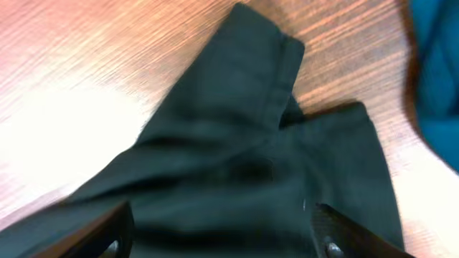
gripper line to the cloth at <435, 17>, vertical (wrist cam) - up: 2.9 in
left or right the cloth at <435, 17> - right
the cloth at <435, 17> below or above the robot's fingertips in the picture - above
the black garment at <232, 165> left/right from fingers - right: 0.1 in
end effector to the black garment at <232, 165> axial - 1.6 in
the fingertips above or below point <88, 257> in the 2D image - above
